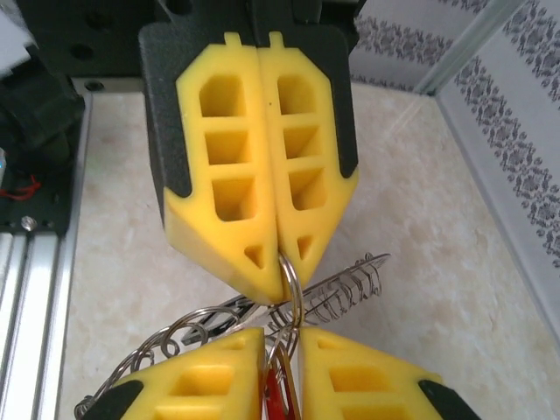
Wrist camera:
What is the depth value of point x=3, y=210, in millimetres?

~375 millimeters

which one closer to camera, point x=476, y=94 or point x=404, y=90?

point x=476, y=94

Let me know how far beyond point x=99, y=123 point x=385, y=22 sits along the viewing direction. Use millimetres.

~217 millimeters

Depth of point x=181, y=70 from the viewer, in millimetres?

~78 millimeters

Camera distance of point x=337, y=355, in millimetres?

~73 millimeters

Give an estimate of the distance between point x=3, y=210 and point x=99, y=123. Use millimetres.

~166 millimeters

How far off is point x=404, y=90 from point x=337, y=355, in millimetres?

~919 millimeters

